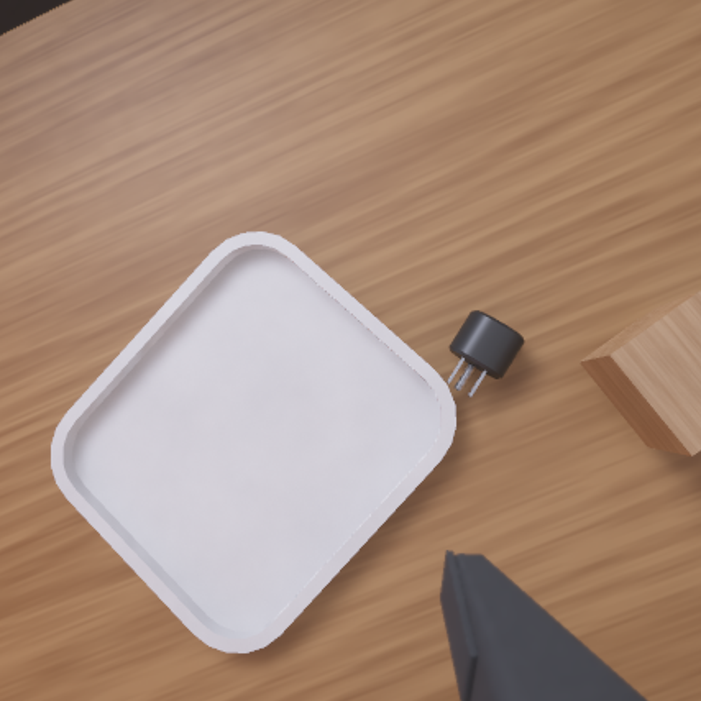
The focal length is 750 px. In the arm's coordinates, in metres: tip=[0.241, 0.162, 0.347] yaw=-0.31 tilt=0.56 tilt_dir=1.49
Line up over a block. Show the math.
Block: at (682, 376)
Where the gripper would land: (359, 439)
Error right in the picture ≈ 0.145 m
Error up in the picture ≈ 0.036 m
Picture right, in the arm's axes = (cos(yaw), sin(yaw)) = (cos(-0.31), sin(-0.31)) = (0.952, -0.305)
Picture up, in the arm's axes = (-sin(yaw), cos(yaw)) = (0.305, 0.952)
Move = error right × picture right + error up × picture up = 0.145 × (0.952, -0.305) + 0.036 × (0.305, 0.952) = (0.149, -0.010) m
Goal = tip + move = (0.241, 0.162) + (0.149, -0.010) = (0.390, 0.152) m
Distance to move = √(0.149² + (-0.010)²) = 0.149 m
Lined up before moving (within 0.02 m)? 0.149 ≥ 0.02, so no
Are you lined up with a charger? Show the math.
Charger: at (485, 348)
Where the gripper would land: (359, 439)
Error right in the picture ≈ 0.064 m
Error up in the picture ≈ 0.049 m
Picture right, in the arm's axes = (cos(yaw), sin(yaw)) = (cos(-0.31), sin(-0.31)) = (0.952, -0.305)
Picture up, in the arm's axes = (-sin(yaw), cos(yaw)) = (0.305, 0.952)
Move = error right × picture right + error up × picture up = 0.064 × (0.952, -0.305) + 0.049 × (0.305, 0.952) = (0.076, 0.027) m
Goal = tip + move = (0.241, 0.162) + (0.076, 0.027) = (0.317, 0.189) m
Distance to move = √(0.076² + 0.027²) = 0.081 m
Lined up (within 0.02 m)? 0.081 ≥ 0.02, so no
